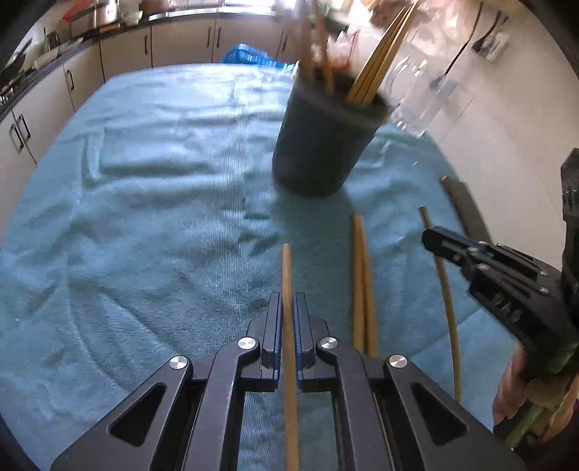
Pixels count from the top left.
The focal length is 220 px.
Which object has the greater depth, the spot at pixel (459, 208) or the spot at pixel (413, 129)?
spot at pixel (413, 129)

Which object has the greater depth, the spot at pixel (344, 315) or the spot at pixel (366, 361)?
spot at pixel (344, 315)

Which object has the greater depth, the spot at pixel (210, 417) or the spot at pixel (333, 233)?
spot at pixel (333, 233)

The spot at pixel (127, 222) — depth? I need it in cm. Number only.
14.7

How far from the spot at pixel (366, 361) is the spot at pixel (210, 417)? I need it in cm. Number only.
5.8

